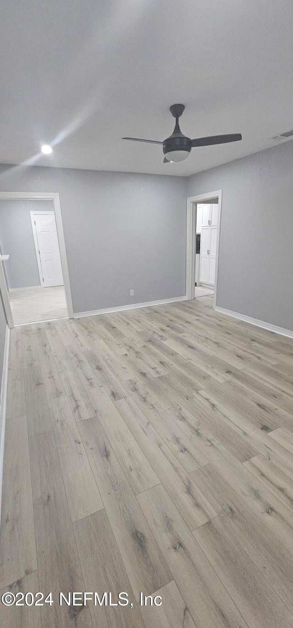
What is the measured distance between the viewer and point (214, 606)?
106 centimetres

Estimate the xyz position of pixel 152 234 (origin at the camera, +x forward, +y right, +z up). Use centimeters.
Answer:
(528, 13, 160)

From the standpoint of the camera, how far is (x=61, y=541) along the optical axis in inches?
51.4

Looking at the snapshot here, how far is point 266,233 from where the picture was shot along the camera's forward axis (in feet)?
12.6

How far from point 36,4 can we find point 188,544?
273 cm

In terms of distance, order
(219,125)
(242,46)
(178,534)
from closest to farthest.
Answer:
(178,534)
(242,46)
(219,125)

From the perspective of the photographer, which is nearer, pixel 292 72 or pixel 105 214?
pixel 292 72

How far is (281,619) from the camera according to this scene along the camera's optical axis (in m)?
1.02

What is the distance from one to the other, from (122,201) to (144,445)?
4.27m

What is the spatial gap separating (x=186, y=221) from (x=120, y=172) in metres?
1.67

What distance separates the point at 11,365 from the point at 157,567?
264 centimetres

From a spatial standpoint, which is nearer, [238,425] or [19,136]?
[238,425]

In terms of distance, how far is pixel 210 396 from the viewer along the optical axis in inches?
95.4

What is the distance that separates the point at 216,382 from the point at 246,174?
3251 millimetres

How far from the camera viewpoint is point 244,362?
305cm

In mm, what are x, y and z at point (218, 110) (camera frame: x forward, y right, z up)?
(2453, 676, 1916)

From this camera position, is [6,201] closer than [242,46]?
No

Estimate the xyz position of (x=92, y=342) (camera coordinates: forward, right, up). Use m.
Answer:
(3.76, -0.78, -0.41)

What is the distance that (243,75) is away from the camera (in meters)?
1.91

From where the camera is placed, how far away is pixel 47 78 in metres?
1.86

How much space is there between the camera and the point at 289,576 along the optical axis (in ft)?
3.75

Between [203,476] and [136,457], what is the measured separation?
1.50ft

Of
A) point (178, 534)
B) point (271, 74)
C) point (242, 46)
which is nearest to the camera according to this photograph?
point (178, 534)
